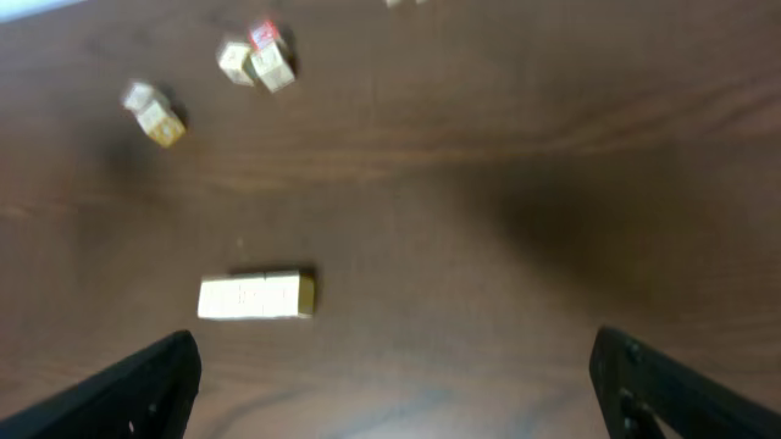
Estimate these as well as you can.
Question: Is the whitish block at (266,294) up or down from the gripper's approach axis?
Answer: down

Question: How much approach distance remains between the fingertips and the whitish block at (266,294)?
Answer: 19 centimetres

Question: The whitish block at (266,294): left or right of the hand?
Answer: left

